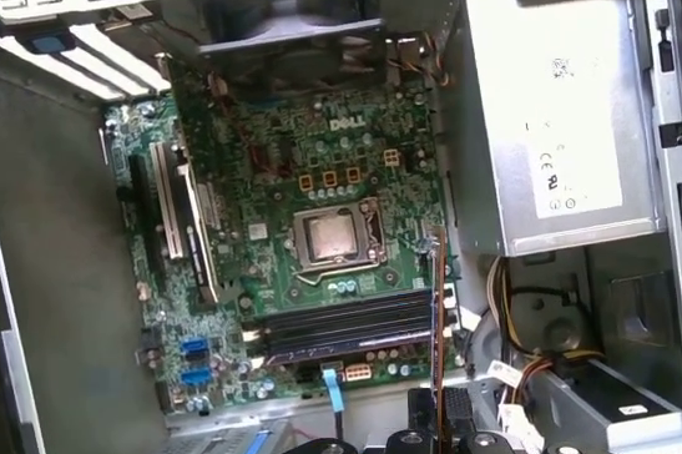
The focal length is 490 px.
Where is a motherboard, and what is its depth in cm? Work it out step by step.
Location: (282, 221)
Opposite edges: (130, 245), (443, 200)
Size in the image = √((443 − 130)² + (245 − 200)²) = 316 px
Actual size ≈ 24.5 cm
Distance from the camera = focal length × actual size / size in the image = 490 × 24.5 / 316 = 38.0 cm
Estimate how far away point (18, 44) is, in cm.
26.7
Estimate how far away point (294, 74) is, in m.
0.287
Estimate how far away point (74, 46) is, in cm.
25.0
